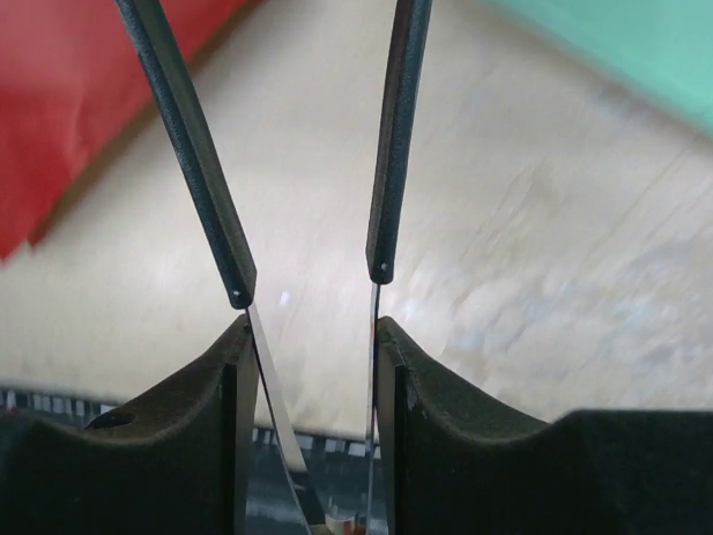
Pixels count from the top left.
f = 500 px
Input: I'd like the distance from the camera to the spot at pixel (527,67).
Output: Somewhere near 285 mm.
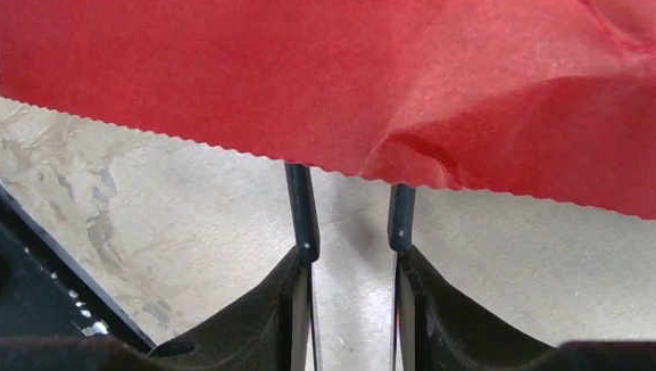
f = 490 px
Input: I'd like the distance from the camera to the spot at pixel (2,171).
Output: Somewhere near 199 mm.
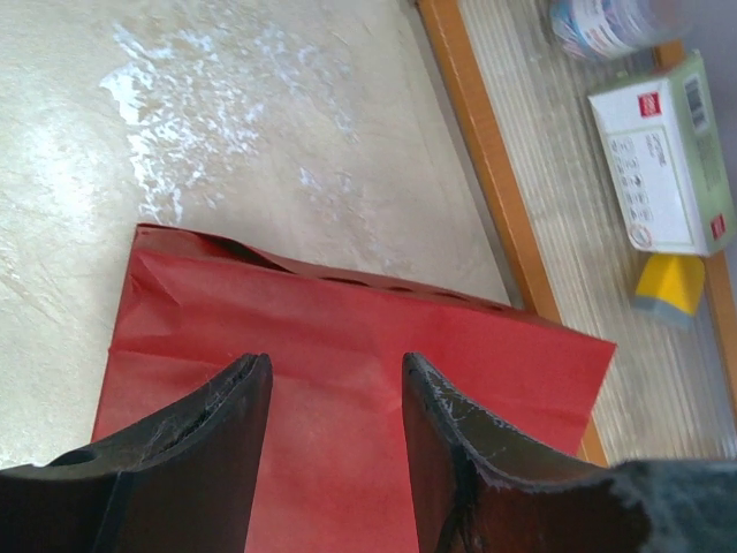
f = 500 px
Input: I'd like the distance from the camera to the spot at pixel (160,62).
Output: Somewhere near 230 mm.
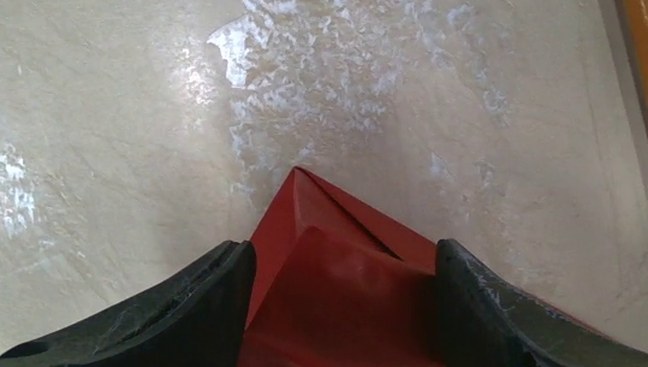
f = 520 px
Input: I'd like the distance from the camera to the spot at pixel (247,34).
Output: Somewhere near 199 mm.
